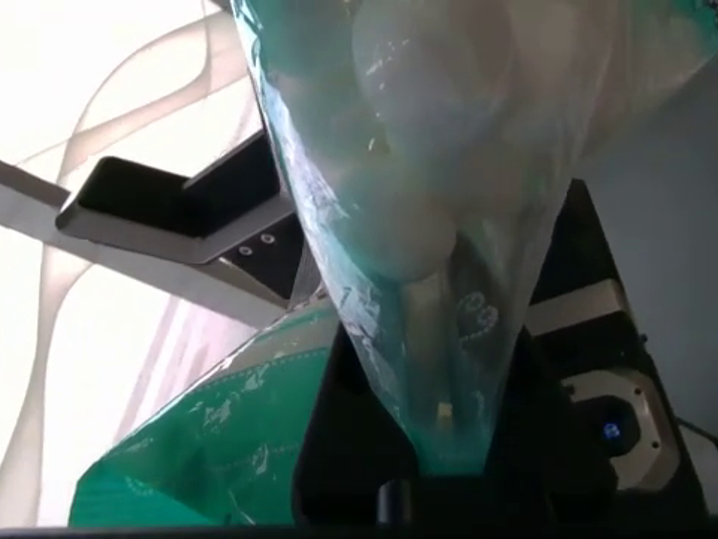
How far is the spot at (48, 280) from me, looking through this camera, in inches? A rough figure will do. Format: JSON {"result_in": 51}
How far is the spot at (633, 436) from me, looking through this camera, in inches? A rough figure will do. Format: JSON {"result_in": 20}
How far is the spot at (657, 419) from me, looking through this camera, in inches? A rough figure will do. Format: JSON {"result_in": 20}
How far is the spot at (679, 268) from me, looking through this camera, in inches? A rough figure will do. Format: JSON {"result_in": 49}
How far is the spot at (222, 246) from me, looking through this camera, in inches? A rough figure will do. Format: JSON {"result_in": 11}
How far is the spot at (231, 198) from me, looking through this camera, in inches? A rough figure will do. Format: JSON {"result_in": 11}
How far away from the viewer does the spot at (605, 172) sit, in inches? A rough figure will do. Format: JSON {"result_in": 63}
